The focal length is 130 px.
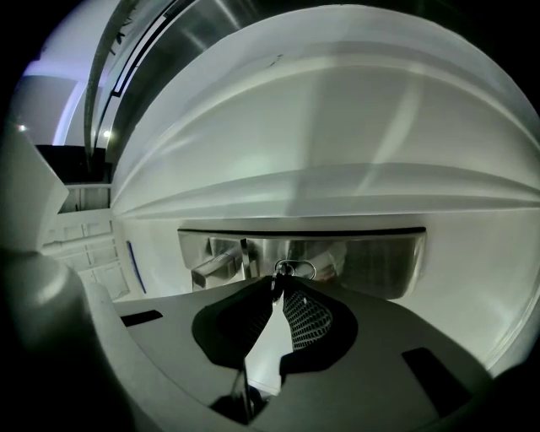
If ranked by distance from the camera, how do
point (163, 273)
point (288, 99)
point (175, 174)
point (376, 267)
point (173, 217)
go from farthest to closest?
point (163, 273), point (173, 217), point (175, 174), point (376, 267), point (288, 99)

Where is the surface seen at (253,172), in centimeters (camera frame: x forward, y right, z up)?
(9.3, -1.4, 3.2)

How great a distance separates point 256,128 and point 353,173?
0.241 feet

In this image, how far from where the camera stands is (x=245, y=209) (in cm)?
10.6

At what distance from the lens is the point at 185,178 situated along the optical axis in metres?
0.120

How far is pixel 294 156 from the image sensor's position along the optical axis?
80 millimetres

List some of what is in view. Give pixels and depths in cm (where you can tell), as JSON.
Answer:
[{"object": "small key", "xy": [276, 272]}, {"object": "handle", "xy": [217, 267], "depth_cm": 12.7}, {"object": "plate", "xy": [371, 264], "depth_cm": 9.6}, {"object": "wire ring", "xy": [297, 269]}]

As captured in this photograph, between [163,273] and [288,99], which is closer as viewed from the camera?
[288,99]

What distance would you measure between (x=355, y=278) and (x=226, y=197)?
14.3 centimetres

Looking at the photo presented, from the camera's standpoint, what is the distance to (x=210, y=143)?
95 mm

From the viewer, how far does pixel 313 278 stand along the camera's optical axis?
0.381 ft

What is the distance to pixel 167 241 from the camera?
0.224 metres

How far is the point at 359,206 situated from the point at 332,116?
6.1 cm

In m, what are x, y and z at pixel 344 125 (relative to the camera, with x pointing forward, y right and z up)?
(0.063, 0.045, 0.056)

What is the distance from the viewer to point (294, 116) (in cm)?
7.1

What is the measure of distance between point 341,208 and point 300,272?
79 millimetres

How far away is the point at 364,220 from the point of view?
0.324 ft

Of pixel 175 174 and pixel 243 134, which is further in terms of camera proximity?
pixel 175 174
